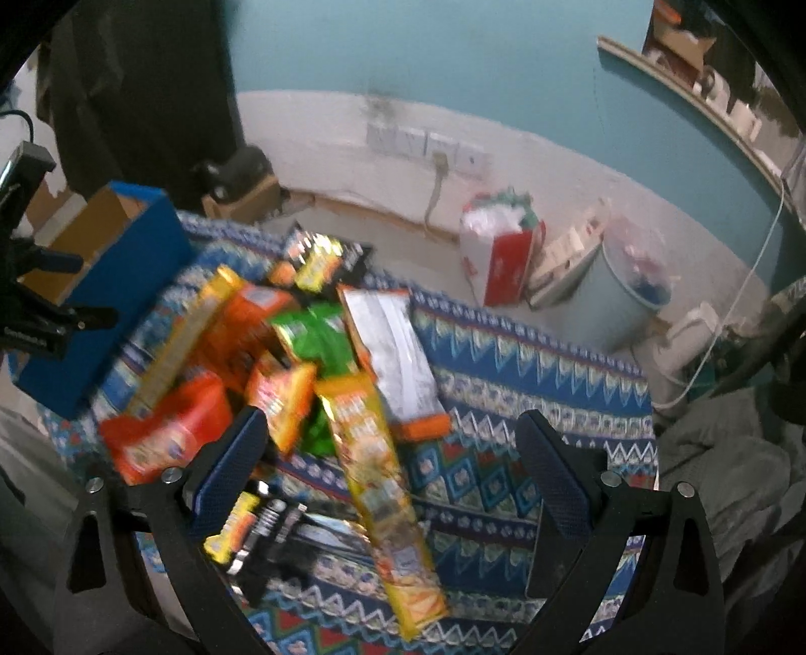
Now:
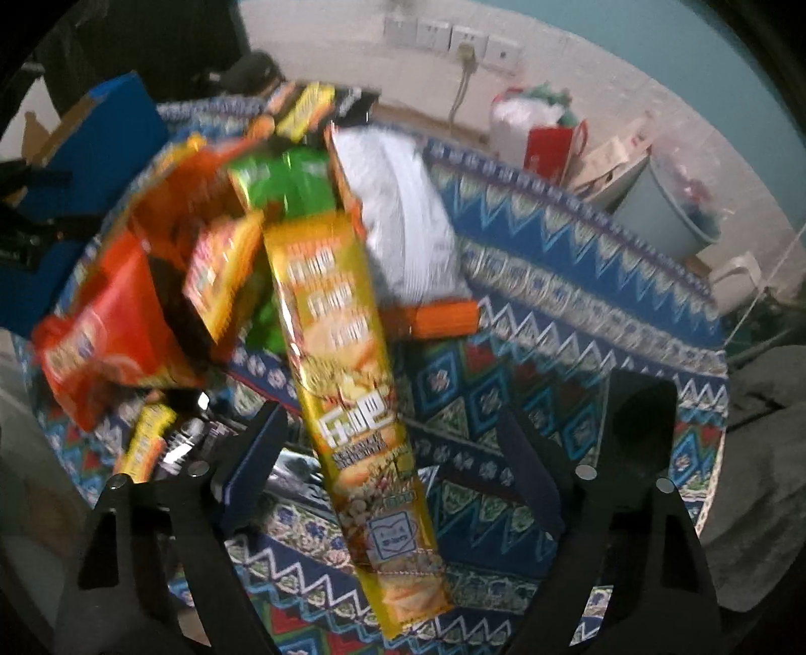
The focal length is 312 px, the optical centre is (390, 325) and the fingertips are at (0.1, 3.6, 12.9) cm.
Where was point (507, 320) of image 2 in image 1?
[471, 423]
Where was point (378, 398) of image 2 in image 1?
[394, 482]
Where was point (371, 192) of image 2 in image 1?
[378, 347]
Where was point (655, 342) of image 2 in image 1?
[588, 422]
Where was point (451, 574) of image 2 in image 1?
[446, 592]
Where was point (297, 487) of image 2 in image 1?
[335, 541]
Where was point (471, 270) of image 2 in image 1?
[444, 390]
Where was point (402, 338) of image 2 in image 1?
[400, 442]
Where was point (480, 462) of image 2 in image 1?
[457, 517]
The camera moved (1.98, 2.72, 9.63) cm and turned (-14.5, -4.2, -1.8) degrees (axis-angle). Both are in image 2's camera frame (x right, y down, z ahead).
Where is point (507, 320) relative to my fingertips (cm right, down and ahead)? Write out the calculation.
Match in image 1: (471, 423)
Lens distortion: too large to triangulate
Estimated depth ≈ 19.7 cm
Right of the camera ≈ 7.8 cm
Down from the camera ≈ -0.3 cm
From the fingertips = (right, down, depth) − fingertips = (7.8, -0.3, 19.7) − (0.1, 3.6, 12.9) = (7.7, -3.9, 6.8) cm
If I closed now, would that point be between the fingertips? no
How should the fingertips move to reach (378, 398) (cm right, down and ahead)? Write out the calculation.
Match in image 1: (394, 482)
Lens distortion: small
Without the rotation = (394, 482) rotated by (14.5, 4.2, 1.8) degrees = (412, 393)
Disparity in x = 412 − 378 = 34 px
Pixels from centre = 412 − 390 = 22 px
Depth = (focal length × move right − pixels from centre × move ahead) ÷ disparity = (312 × 1.98 − 22 × 9.63) ÷ 34 = (617.76 − 211.86) ÷ 34 = 405.9 ÷ 34 = 11.9 cm
Right of the camera = (x − centre x) × depth ÷ focal length = (378 − 390) × 11.9 ÷ 312 = -0.5 cm
Down from the camera = (y − centre y) × depth ÷ focal length = (398 − 325) × 11.9 ÷ 312 = 2.8 cm
From the fingertips = (right, down, depth) − fingertips = (-0.5, 2.8, 11.9) − (0.1, 3.6, 12.9) = (-0.6, -0.8, -1.0) cm
If I closed now, would that point be between the fingertips? maybe
